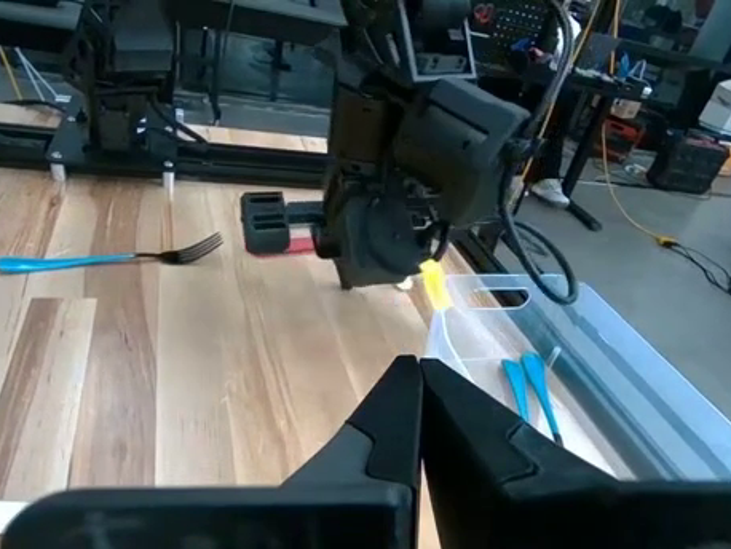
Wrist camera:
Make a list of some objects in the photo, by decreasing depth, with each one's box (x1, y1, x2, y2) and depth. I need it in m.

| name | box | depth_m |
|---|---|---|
| red object | [595, 118, 645, 163] | 4.345 |
| blue utensil | [522, 353, 563, 445] | 0.434 |
| blue utensil | [503, 359, 531, 425] | 0.424 |

